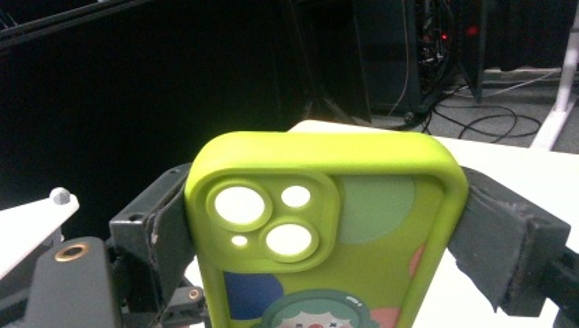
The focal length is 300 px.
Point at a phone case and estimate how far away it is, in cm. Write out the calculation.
Position in the image: (324, 211)
Opposite edges: (191, 230), (452, 230)
Span in the image = 452 - 191 = 261 px
Physical span ≈ 7.3 cm
Depth = focal length × physical span / span in the image = 300 × 7.3 / 261 = 8.4 cm
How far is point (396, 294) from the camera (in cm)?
9.5
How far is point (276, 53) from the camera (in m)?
1.440
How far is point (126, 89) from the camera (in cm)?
97.4
